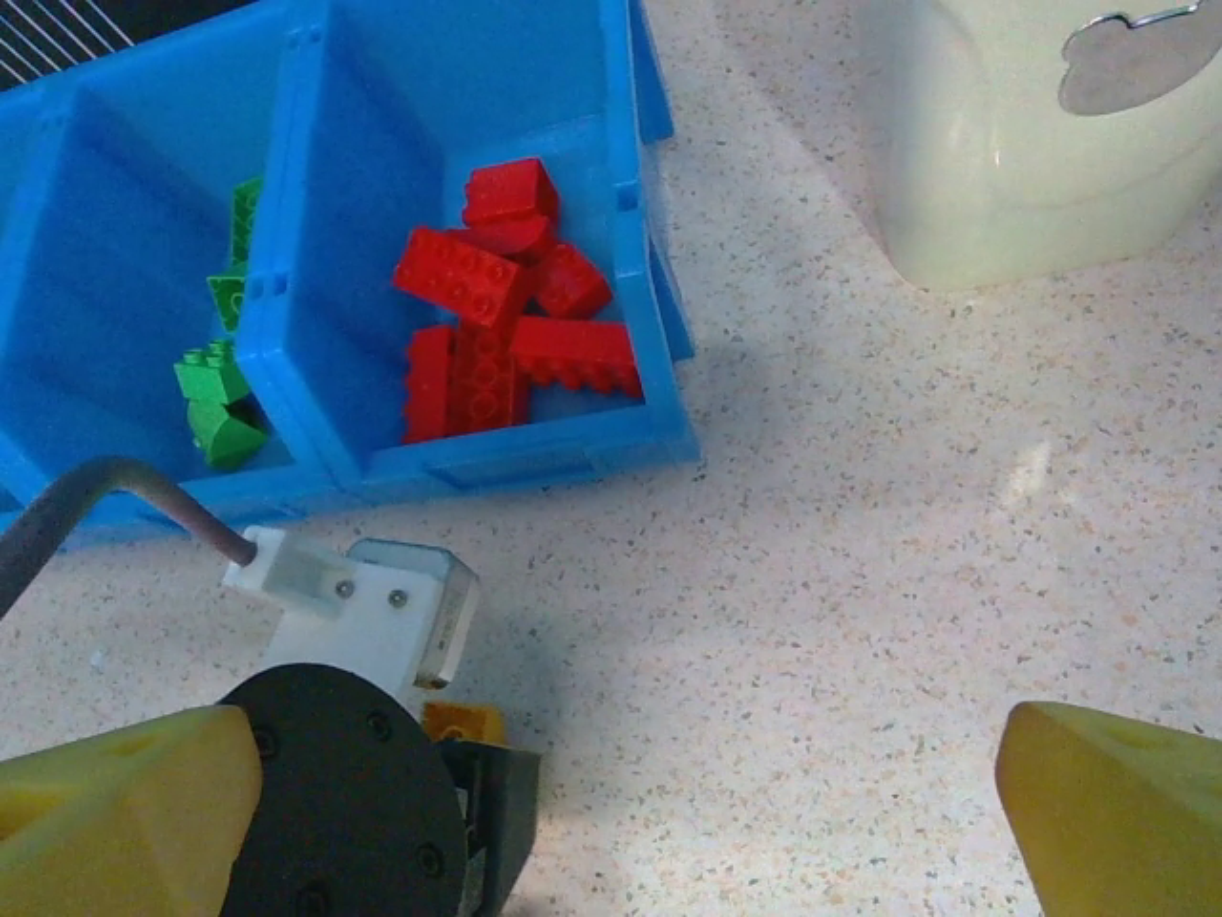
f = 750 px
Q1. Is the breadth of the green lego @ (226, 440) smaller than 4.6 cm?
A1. yep

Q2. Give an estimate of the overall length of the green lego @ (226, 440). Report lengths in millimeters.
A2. 40 mm

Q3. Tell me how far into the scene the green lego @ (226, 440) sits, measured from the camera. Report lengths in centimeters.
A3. 39 cm

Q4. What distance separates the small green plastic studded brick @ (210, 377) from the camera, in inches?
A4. 15 in

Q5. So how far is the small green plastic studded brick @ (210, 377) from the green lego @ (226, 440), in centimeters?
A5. 3 cm

